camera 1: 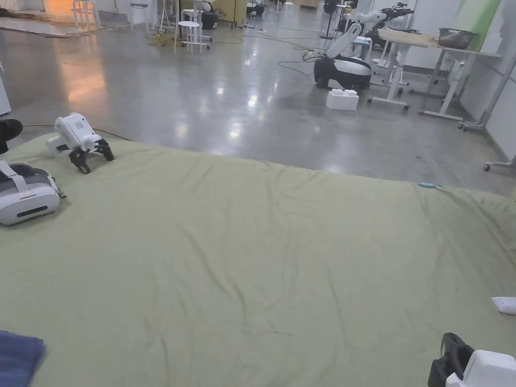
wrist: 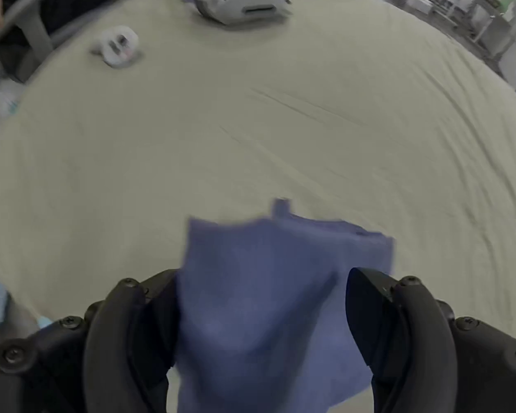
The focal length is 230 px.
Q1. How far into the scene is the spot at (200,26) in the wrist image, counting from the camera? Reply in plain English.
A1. About 14 inches from the camera.

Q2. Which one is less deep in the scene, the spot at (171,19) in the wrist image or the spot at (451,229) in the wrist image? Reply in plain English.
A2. I'd say the spot at (451,229) in the wrist image.

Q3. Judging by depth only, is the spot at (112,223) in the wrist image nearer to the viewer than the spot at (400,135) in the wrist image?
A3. yes

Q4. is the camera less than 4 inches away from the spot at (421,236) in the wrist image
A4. no

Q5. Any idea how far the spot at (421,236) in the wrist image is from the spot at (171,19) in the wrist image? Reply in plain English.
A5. Roughly 24 inches in a straight line.

